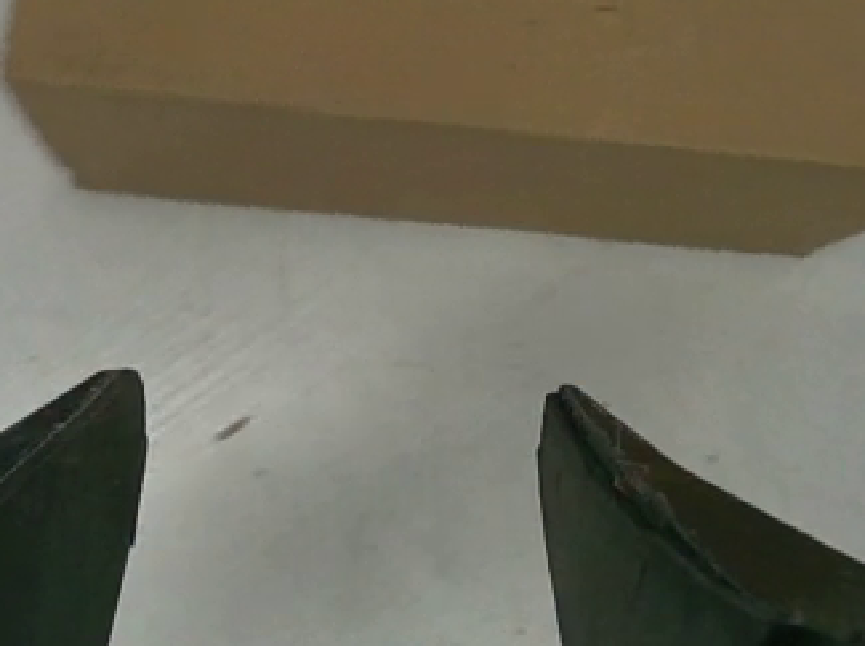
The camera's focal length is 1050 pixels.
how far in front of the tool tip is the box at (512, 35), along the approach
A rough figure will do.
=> 6 in
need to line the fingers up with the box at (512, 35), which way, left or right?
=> right
